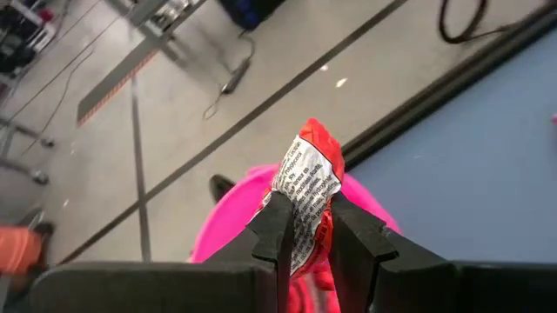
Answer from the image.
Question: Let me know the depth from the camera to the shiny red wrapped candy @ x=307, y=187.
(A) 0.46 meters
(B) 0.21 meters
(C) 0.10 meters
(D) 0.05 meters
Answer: C

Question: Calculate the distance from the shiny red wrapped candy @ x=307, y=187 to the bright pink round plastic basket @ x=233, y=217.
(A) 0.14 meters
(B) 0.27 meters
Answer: A

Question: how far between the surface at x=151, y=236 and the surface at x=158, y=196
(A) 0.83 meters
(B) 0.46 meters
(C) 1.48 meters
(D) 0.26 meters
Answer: D

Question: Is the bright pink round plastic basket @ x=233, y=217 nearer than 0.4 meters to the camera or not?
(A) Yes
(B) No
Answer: A

